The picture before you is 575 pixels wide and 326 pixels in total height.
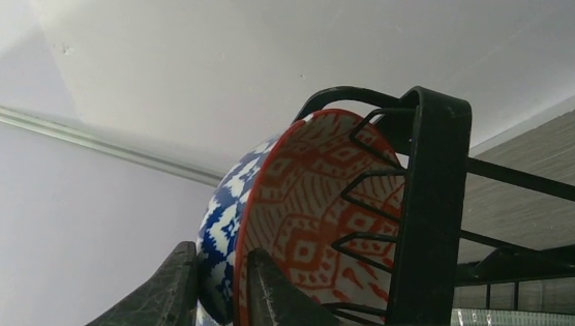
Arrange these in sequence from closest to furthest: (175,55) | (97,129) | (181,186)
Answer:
1. (175,55)
2. (97,129)
3. (181,186)

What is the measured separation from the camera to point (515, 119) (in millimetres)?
535

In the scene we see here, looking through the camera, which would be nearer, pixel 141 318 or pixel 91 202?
pixel 141 318

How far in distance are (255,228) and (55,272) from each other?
33.50 inches

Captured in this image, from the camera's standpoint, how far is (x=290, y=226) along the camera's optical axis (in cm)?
17.6

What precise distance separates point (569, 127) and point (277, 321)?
45.9cm

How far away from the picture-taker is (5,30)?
0.600 meters

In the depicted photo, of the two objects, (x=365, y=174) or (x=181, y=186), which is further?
(x=181, y=186)

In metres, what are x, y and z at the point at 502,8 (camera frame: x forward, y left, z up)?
(0.398, -0.173, 0.124)

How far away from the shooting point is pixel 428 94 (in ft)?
0.494

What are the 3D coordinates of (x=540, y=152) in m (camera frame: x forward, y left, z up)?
(0.478, -0.249, 0.009)

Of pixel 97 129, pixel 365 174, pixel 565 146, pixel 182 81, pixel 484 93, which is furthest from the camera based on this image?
pixel 97 129

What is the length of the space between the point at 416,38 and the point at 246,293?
15.15 inches

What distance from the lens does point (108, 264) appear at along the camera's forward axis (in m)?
0.886

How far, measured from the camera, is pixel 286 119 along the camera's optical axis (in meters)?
0.670

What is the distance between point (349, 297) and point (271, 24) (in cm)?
35.4

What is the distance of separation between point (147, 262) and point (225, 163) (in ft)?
0.892

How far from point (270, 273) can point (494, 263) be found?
292 mm

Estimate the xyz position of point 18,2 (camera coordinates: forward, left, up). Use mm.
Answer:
(536, 337, 201)

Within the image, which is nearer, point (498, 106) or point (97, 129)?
point (498, 106)

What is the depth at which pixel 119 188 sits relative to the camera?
0.929m

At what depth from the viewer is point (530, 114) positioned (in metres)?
0.517

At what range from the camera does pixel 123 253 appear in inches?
35.44
